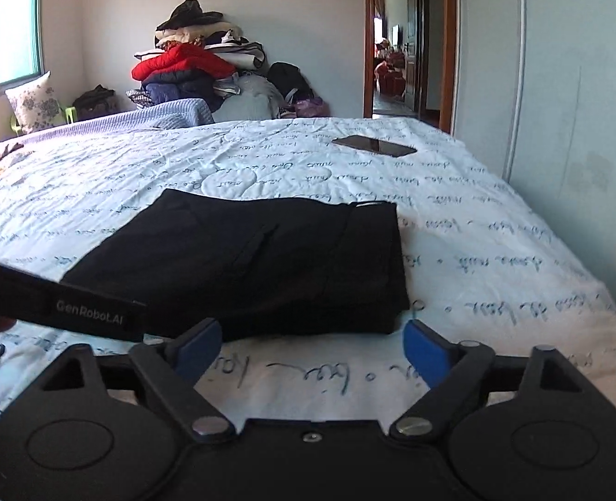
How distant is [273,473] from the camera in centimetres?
4.6

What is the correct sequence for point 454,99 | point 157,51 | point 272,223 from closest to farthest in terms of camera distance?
point 272,223
point 454,99
point 157,51

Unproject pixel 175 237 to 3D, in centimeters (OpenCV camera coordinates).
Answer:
(-12.3, -1.2, 30.3)

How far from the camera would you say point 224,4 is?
217.0 centimetres

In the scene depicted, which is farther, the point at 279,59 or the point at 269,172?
the point at 279,59

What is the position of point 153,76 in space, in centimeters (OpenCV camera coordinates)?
(-102.9, -115.0, 190.6)

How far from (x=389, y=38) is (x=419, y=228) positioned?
4.496 m

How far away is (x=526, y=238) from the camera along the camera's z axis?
31.0 cm

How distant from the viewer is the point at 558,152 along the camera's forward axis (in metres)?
0.624

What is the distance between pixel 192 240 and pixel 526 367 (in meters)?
0.275

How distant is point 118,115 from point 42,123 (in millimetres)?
1284

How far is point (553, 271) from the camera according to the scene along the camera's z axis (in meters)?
0.260

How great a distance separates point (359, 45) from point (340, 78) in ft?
1.030

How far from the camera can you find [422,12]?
3.323 m

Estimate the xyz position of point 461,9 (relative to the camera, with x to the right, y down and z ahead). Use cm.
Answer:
(71.6, -112.9, 120.1)

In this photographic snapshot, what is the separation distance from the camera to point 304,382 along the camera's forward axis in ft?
0.618

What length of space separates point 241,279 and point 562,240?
0.727m

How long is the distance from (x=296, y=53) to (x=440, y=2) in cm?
234.7

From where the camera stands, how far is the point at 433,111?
3.833m

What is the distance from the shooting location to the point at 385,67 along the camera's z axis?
400.8cm

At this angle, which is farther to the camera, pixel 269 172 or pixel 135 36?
pixel 135 36

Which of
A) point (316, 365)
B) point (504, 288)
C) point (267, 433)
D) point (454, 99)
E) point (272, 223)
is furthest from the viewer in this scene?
point (454, 99)

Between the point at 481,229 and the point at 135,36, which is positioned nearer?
the point at 481,229
